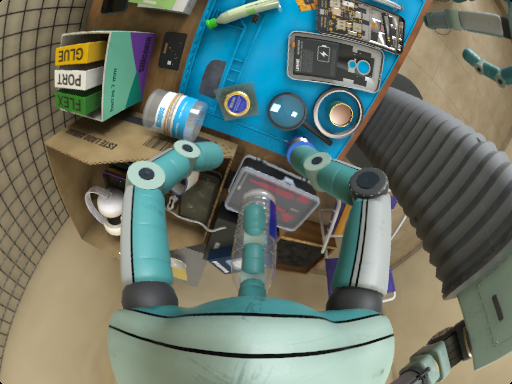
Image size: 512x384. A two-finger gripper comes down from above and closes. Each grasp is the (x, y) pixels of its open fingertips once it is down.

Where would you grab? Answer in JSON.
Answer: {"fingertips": [[327, 126], [350, 99]]}

